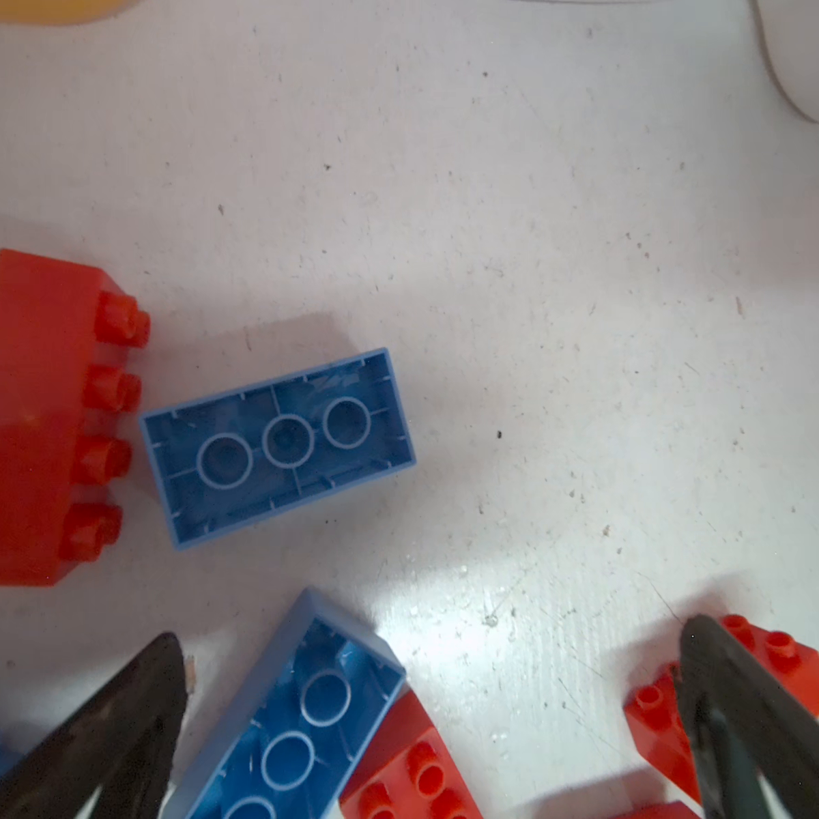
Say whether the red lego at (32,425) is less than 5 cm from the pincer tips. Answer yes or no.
No.
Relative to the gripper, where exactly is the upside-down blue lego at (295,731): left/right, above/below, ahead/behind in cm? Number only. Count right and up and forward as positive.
-2.4, -3.5, +0.8
